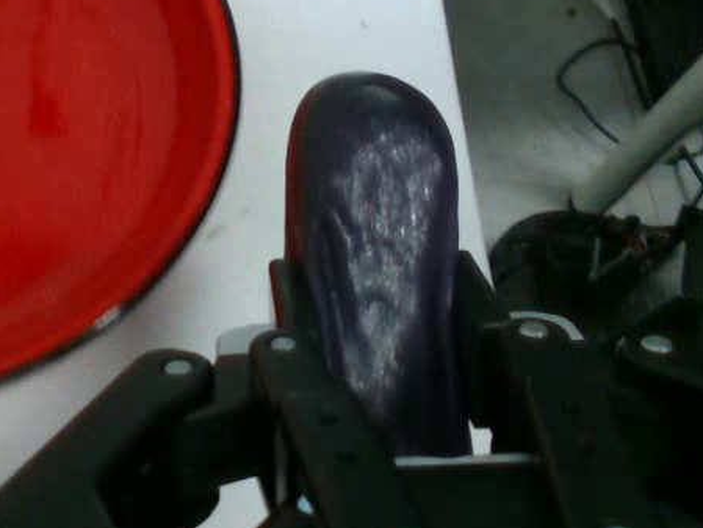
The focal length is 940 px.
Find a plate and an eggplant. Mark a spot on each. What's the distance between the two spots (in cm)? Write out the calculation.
Plate: at (32, 60), depth ~ 38.4 cm
Eggplant: at (387, 279), depth ~ 17.8 cm
Offset across the image ~ 13.0 cm
Depth offset = 38.4 - 17.8 = 20.6 cm
Straight-line distance = sqrt(offset across the image**2 + depth offset**2) = sqrt(13.0**2 + 20.6**2) = 24.4 cm
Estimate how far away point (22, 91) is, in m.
0.38
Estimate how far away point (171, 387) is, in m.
0.14
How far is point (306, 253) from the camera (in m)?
0.18
